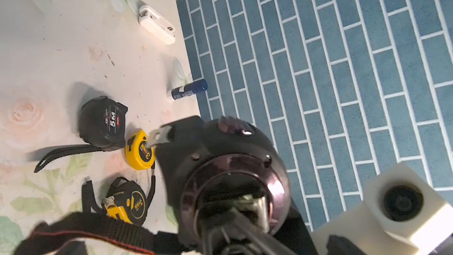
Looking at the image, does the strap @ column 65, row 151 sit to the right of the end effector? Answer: Nope
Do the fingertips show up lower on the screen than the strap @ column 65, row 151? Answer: Yep
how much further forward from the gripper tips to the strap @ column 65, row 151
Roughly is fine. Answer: 21 cm
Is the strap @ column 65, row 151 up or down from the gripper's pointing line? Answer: Down
